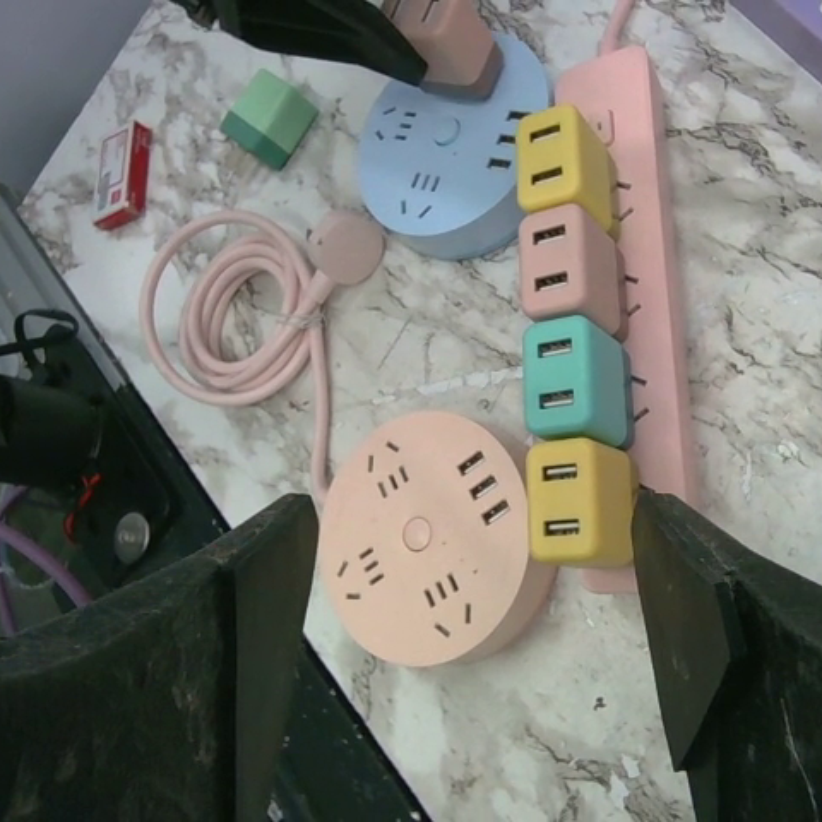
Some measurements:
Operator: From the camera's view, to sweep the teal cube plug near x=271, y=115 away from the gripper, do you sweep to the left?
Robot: yes
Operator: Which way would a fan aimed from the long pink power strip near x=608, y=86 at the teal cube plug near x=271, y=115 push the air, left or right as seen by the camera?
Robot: left
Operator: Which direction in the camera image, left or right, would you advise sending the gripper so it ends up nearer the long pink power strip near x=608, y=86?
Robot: right
